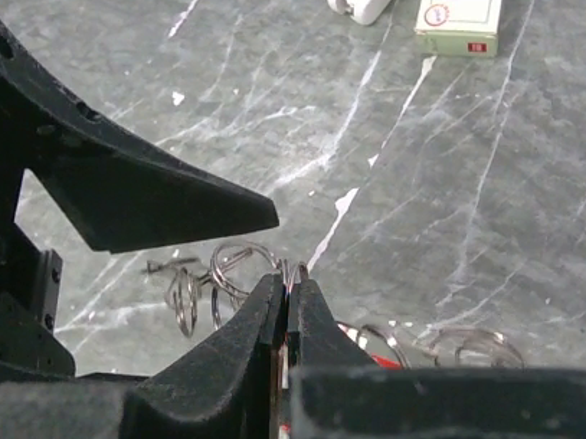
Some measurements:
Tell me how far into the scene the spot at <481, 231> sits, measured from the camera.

37.0 cm

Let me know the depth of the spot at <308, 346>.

9.4 cm

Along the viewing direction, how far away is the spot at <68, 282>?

46.0 cm

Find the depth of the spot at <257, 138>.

44.5 cm

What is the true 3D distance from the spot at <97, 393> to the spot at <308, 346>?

6.2 cm

